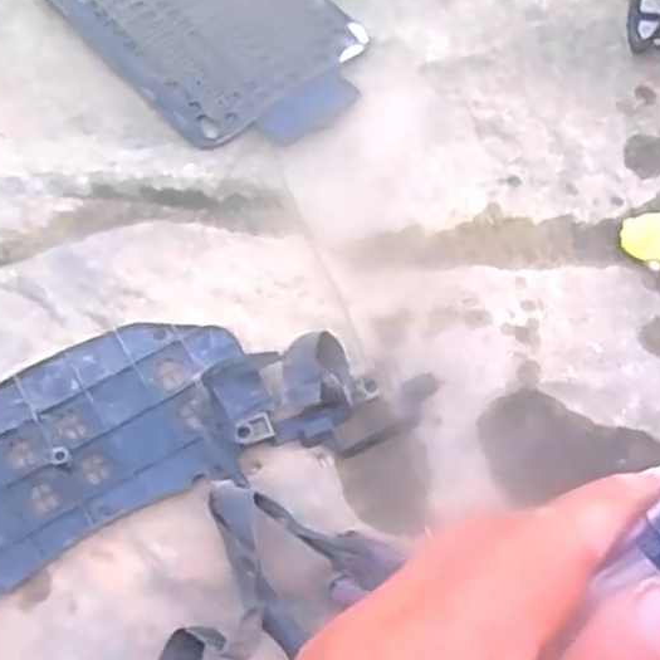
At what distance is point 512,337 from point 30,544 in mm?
427

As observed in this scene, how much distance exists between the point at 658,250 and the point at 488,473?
0.267 metres

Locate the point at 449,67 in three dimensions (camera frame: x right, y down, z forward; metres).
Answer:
(0.121, -0.266, 0.976)

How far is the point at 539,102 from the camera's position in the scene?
956 millimetres

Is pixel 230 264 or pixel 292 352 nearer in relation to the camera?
pixel 292 352

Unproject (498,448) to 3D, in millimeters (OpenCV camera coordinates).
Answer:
(137, 96, 776)

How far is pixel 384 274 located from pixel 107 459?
29.2cm

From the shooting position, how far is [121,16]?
1013mm

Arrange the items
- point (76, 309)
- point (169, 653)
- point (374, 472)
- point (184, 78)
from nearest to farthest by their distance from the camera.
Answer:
point (169, 653)
point (374, 472)
point (76, 309)
point (184, 78)

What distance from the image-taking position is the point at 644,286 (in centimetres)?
85.6

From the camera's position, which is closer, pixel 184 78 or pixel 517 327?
pixel 517 327

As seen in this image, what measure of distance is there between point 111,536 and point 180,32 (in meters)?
0.526

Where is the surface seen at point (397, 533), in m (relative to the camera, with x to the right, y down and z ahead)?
(0.054, 0.163, 0.762)

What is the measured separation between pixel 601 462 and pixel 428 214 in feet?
0.931

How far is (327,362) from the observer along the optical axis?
2.666ft

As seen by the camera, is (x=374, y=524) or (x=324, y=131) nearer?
(x=374, y=524)

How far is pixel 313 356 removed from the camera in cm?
80.8

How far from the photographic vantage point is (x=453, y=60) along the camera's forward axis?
978mm

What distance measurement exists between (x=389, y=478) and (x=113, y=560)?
0.229 metres

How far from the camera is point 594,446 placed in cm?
77.2

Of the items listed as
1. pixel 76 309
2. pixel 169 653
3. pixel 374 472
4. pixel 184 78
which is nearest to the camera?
pixel 169 653

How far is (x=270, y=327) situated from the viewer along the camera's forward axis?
85.5 centimetres

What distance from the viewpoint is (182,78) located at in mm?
974
